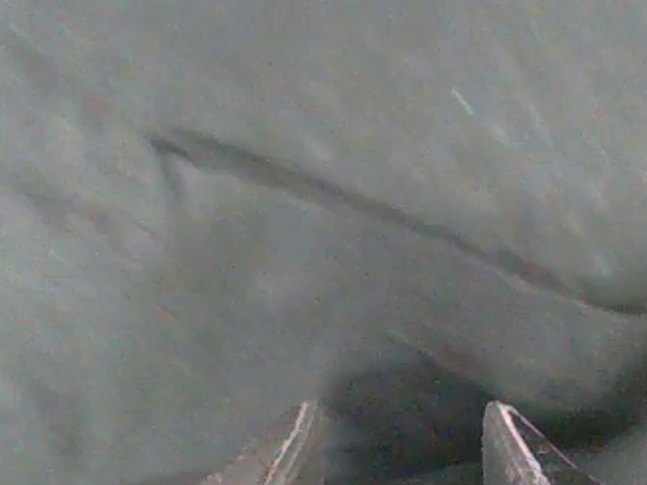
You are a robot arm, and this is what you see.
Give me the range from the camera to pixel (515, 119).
Approx. 14.0 cm

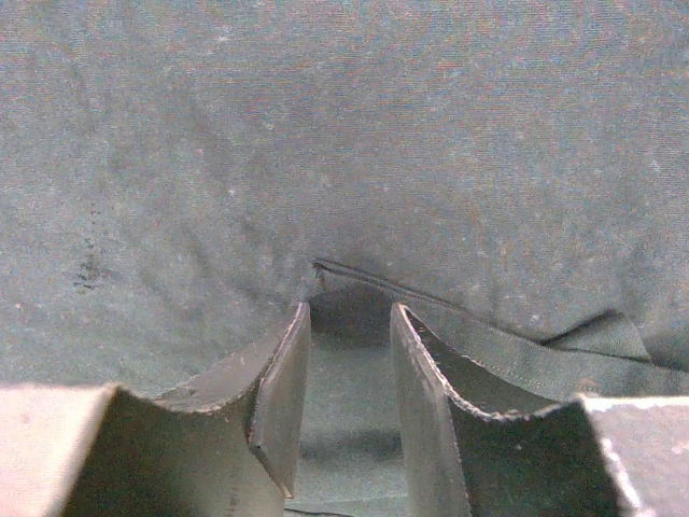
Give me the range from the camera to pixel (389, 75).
Approx. 13.0 cm

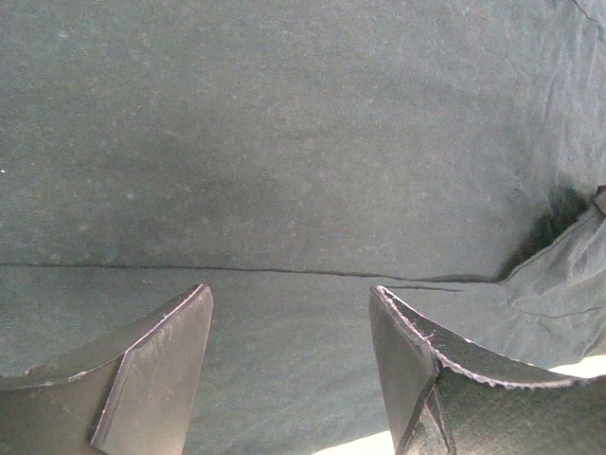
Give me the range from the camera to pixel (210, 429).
Approx. 21.8 cm

